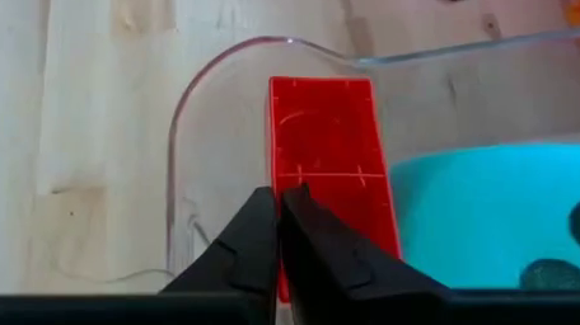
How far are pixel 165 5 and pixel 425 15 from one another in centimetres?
15.2

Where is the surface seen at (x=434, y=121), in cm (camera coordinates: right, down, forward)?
(7.1, -2.1, 21.5)

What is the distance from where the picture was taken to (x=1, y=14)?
0.257 meters

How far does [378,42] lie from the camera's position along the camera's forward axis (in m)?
0.229

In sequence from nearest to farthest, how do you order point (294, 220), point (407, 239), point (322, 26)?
point (294, 220)
point (407, 239)
point (322, 26)

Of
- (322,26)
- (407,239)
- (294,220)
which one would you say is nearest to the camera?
(294,220)

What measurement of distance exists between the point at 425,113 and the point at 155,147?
14.3 centimetres

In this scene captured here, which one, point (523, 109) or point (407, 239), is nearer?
point (407, 239)

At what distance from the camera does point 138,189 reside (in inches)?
8.54

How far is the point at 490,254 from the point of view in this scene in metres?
0.118

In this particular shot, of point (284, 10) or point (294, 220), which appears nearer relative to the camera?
point (294, 220)

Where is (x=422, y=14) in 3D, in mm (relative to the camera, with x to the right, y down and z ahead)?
(72, -81, 232)

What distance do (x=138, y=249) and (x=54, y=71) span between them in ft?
0.413

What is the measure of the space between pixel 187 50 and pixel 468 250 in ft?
0.603

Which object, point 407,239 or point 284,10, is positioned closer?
point 407,239

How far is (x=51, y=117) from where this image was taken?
233 mm

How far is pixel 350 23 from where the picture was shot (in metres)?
0.234

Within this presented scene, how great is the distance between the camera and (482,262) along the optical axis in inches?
4.62

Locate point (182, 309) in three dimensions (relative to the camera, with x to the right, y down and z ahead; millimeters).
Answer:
(-9, 13, 35)

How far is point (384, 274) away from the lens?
2.57 inches

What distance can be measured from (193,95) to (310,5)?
0.281ft

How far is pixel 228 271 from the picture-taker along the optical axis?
0.212 ft

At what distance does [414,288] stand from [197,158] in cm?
17.3
